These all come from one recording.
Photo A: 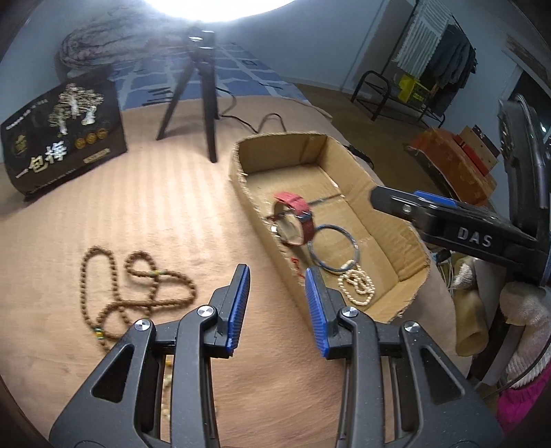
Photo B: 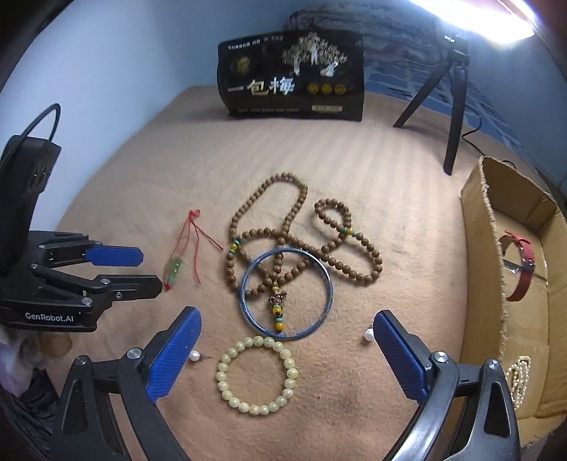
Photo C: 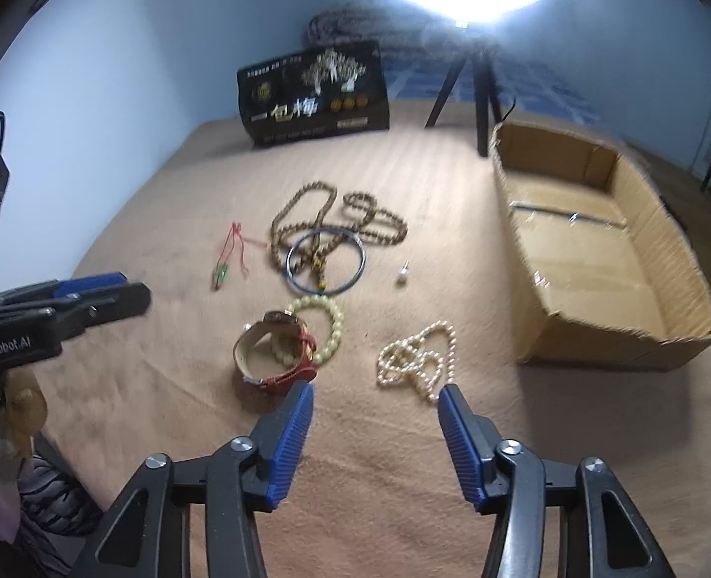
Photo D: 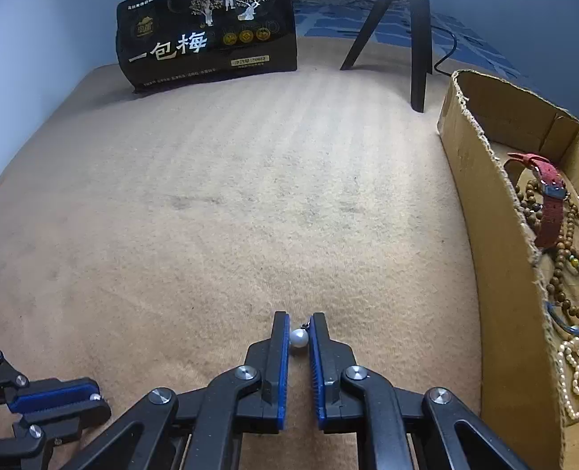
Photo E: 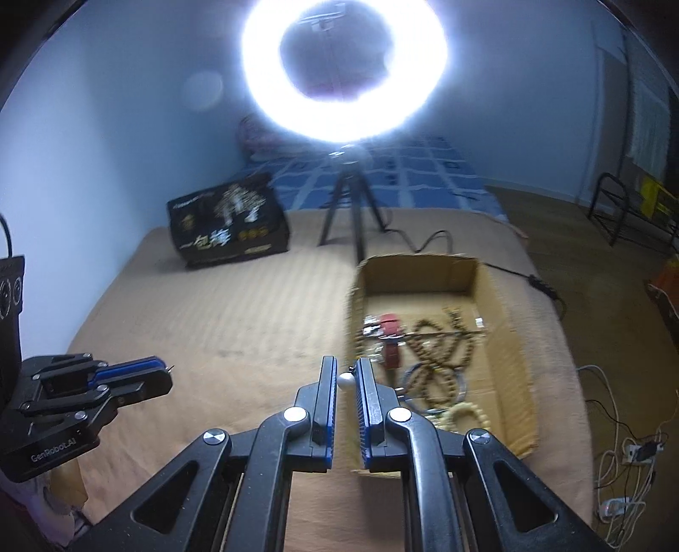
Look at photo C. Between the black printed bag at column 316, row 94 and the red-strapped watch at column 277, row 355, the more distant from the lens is the black printed bag.
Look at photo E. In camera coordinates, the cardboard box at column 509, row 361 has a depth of 23.3 cm.
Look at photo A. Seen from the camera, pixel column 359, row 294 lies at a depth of 23.3 cm.
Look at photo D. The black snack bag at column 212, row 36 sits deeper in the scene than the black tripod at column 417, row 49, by 4.6 cm.
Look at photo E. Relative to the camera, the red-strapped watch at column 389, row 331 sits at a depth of 25.8 cm.
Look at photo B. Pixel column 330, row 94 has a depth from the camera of 26.3 cm.
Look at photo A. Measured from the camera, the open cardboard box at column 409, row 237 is 24.3 cm away.
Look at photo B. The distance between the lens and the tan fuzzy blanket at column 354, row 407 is 11.4 cm.
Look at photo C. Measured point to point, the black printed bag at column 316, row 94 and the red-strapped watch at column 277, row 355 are 39.4 cm apart.
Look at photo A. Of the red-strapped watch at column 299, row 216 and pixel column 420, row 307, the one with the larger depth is pixel column 420, row 307.
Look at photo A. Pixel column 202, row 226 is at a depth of 24.3 cm.
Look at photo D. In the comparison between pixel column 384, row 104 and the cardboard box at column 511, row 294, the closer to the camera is the cardboard box at column 511, row 294.
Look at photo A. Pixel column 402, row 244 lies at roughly 25.4 cm from the camera.
